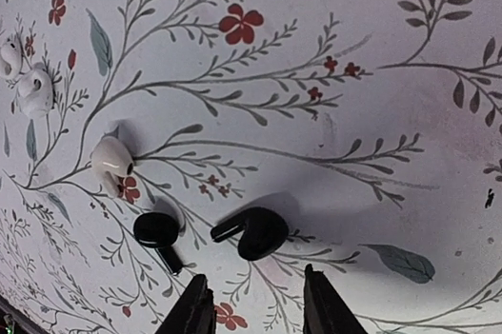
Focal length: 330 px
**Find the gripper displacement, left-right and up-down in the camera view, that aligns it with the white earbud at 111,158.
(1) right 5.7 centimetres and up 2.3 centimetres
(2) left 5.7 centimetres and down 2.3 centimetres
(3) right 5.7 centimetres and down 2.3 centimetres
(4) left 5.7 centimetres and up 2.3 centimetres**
(4)

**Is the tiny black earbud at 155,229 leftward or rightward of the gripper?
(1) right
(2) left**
(2)

